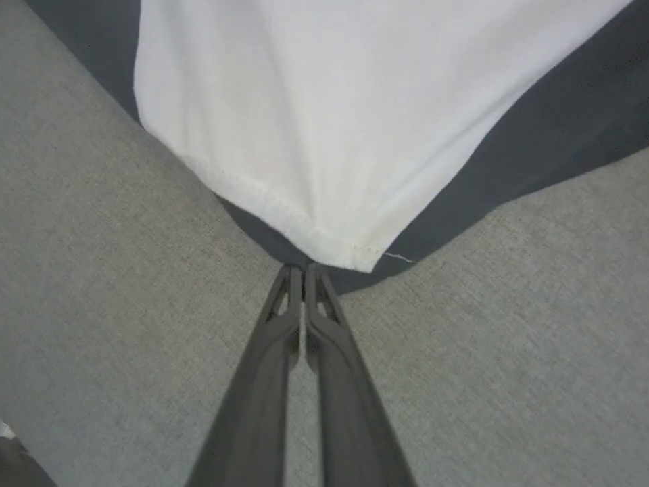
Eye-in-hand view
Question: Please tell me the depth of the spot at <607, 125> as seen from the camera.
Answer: 14 centimetres

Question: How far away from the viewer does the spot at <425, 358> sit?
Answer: 14 centimetres

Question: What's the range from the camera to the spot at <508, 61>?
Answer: 13 centimetres

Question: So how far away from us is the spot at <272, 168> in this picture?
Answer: 13 centimetres

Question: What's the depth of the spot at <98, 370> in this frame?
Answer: 15 centimetres

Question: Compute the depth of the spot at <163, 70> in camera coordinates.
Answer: 14 centimetres

